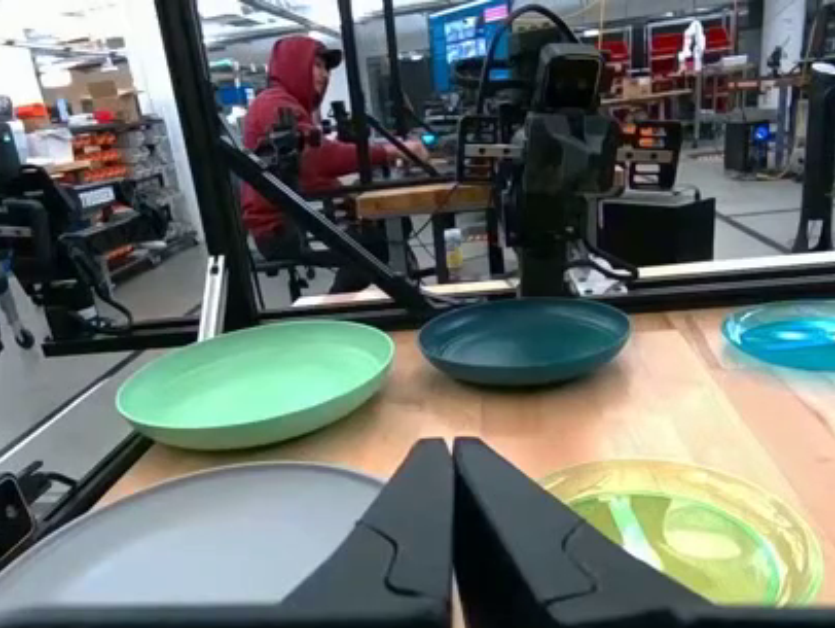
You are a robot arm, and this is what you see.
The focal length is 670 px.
The grey plate at (223,536) must be brought in line with the gripper. Does it move left or right in the image?
Answer: Right.
Would a 0.6 metres advance along the gripper axis move the fingertips beyond the level of the grey plate at (223,536)? Write 1 for yes and 0 for no.
Answer: 1
Which vertical direction in the image should the gripper move in to line up with the grey plate at (223,536)?
Answer: Down.
